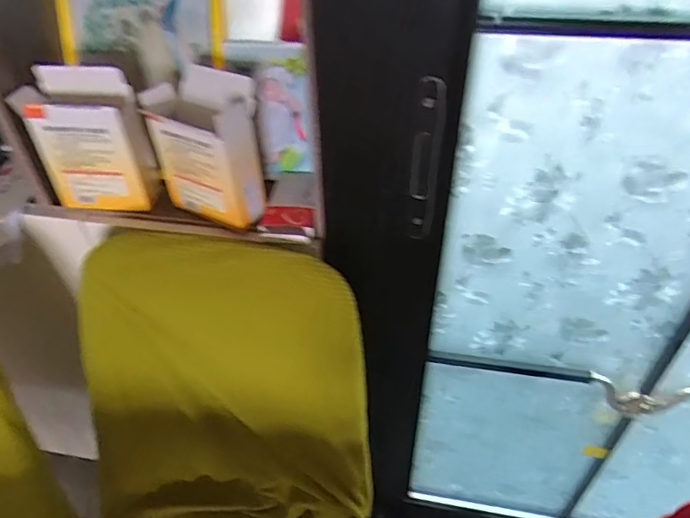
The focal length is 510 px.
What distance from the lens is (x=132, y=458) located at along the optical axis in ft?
2.715

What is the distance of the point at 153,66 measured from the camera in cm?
72.6

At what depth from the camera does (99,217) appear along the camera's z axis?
28.56 inches

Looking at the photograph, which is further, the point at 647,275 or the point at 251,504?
the point at 251,504

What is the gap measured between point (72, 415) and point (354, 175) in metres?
0.991

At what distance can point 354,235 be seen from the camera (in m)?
0.720

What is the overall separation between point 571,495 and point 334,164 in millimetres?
985

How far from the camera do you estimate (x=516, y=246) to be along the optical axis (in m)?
0.706

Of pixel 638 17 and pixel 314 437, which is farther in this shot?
pixel 314 437

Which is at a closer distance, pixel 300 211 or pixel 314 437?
pixel 300 211

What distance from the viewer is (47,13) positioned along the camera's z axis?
0.715 m

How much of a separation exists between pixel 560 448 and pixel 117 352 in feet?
2.828

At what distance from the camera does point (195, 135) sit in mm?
608

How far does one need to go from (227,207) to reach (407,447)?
750 millimetres

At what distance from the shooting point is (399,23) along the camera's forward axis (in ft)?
1.651

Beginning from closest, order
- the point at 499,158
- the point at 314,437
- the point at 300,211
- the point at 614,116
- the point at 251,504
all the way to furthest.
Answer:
the point at 614,116
the point at 499,158
the point at 300,211
the point at 314,437
the point at 251,504

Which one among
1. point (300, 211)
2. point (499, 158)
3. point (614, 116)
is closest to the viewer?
point (614, 116)

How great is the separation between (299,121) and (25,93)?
352mm

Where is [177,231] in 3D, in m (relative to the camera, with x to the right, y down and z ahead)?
(-0.232, -0.038, 0.709)

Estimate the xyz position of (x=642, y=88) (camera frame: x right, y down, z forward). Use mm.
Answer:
(309, -177, 534)

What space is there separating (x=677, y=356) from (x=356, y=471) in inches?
20.58

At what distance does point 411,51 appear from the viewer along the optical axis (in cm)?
54.7

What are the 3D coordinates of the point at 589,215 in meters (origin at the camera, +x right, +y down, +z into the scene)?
(0.309, -0.054, 0.648)
